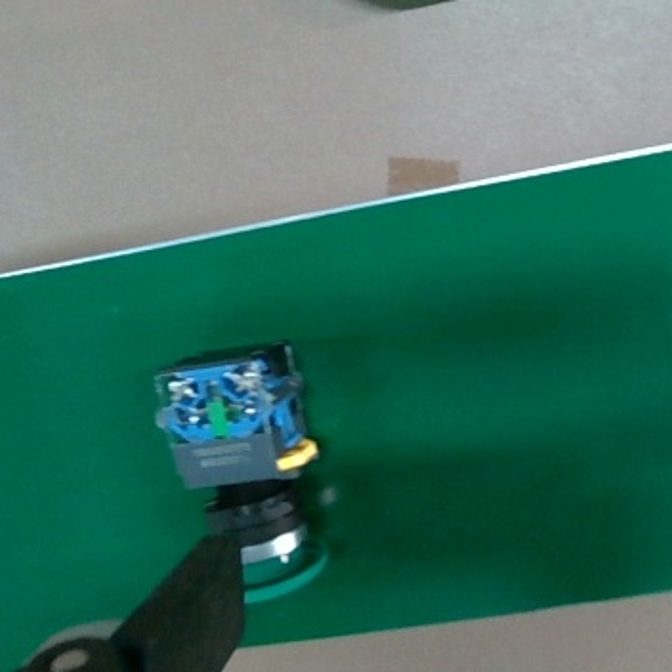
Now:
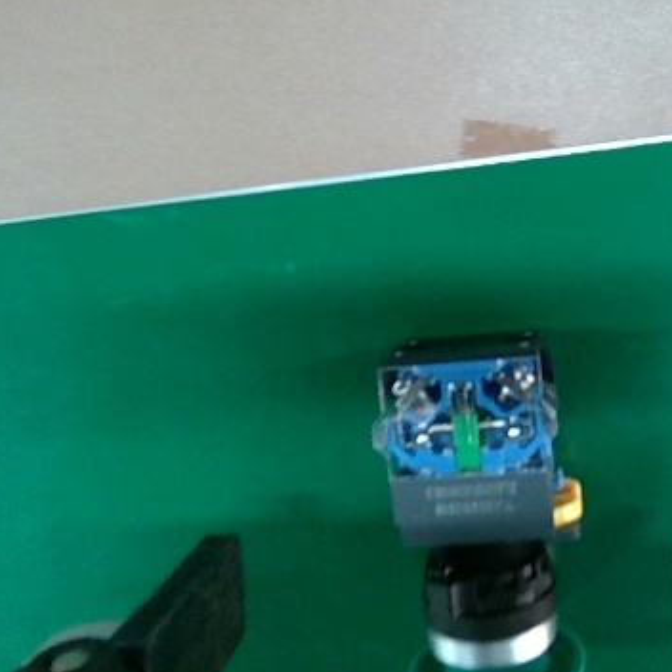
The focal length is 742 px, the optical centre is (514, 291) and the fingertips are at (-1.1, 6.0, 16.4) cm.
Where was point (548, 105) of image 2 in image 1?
[452, 143]
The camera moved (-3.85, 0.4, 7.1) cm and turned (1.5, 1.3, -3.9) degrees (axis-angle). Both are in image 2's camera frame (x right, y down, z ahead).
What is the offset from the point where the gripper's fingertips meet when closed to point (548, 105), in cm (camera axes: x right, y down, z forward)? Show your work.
In image 1: (452, 143)
Lens distortion: small
Corrected for the turn = (452, 143) rotated by (-1.5, -1.3, 3.9) degrees = (445, 158)
Parallax in x = 445 - 548 = -103 px
Pixels from centre = 445 - 514 = -69 px
Depth = (focal length * move right - pixels from centre * move ahead) / parallax = (742 * (-3.85) - (-69) * 7.1) / (-103) = (-2856.7 - (-489.9)) / (-103) = -2366.8 / (-103) = 23.0 cm
Right of the camera = (x - centre x) * depth / focal length = (548 - 514) * 23.0 / 742 = 1.1 cm
Down from the camera = (y - centre y) * depth / focal length = (105 - 291) * 23.0 / 742 = -5.8 cm
Offset = (right, down, depth) - fingertips = (1.1, -5.8, 23.0) - (-1.1, 6.0, 16.4) = (2.2, -11.8, 6.6) cm
Is that point where the fingertips would close? no
